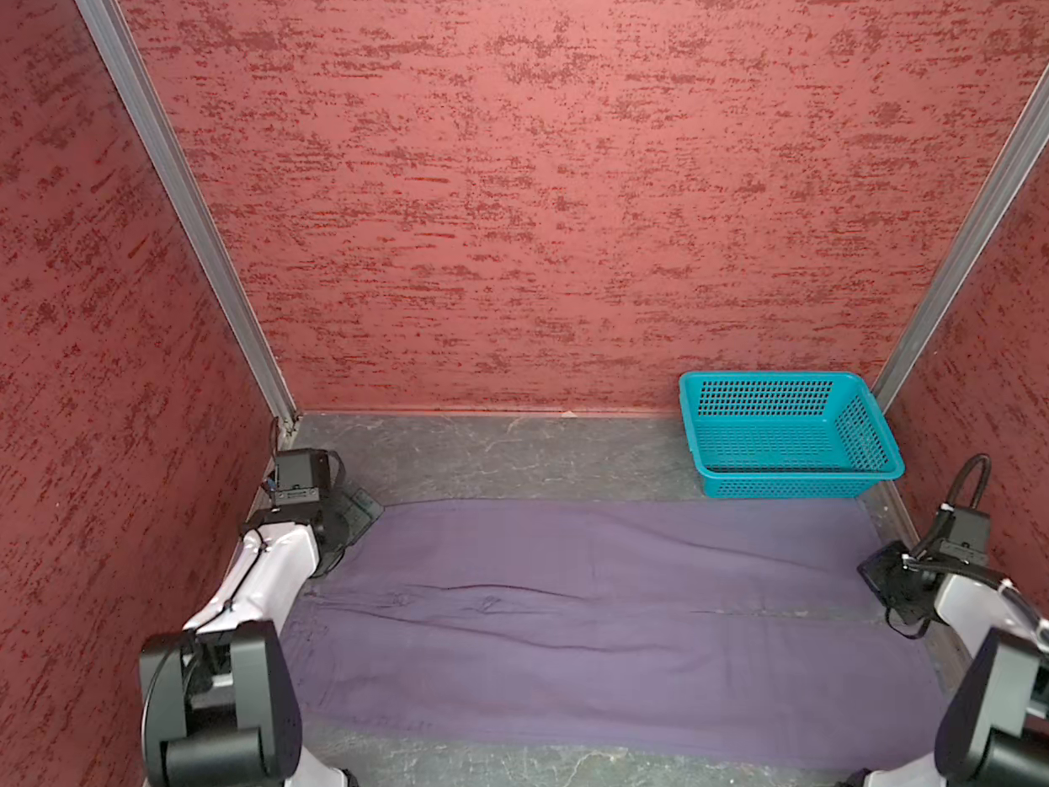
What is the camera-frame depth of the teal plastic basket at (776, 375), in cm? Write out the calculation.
Physical span ≈ 37.1 cm
Opposite edges: (680, 374), (873, 376)
Span in the image = √((873 - 680)² + (376 - 374)²) = 193 px
Focal length ≈ 610 px
Depth = focal length × physical span / span in the image = 610 × 37.1 / 193 = 117.3 cm
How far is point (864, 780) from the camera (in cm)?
67.6
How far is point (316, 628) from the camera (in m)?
0.93
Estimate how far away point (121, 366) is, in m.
0.80
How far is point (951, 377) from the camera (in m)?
1.04
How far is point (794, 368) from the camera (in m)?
1.19
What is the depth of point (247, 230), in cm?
96.6
